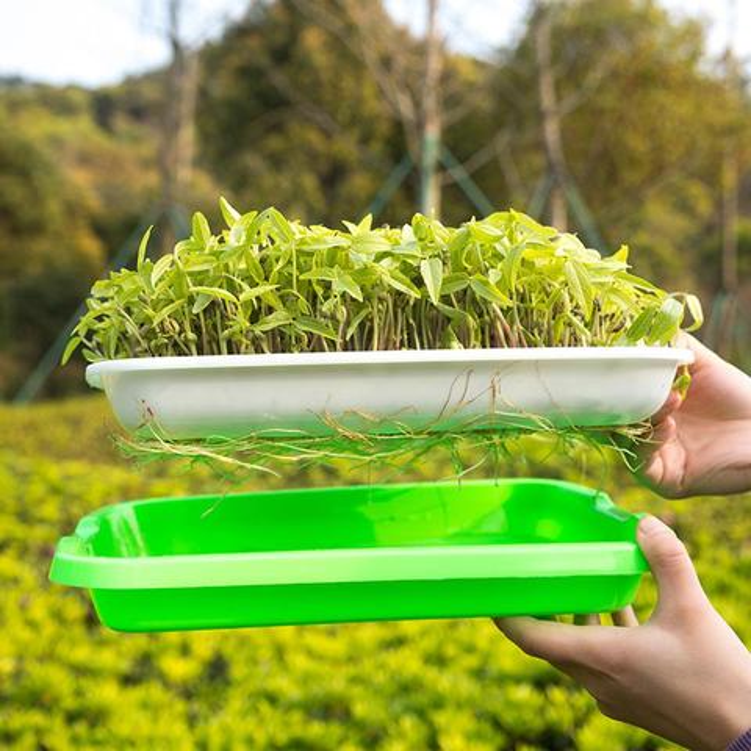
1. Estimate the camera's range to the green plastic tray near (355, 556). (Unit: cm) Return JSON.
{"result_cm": 79}
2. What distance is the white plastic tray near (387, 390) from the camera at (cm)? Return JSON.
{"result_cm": 80}
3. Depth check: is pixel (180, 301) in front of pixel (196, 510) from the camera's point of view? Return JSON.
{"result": true}
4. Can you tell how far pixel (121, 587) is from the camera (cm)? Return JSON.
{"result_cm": 79}
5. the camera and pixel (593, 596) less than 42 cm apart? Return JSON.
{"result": false}
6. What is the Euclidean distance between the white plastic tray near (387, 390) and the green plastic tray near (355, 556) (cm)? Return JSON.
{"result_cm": 9}
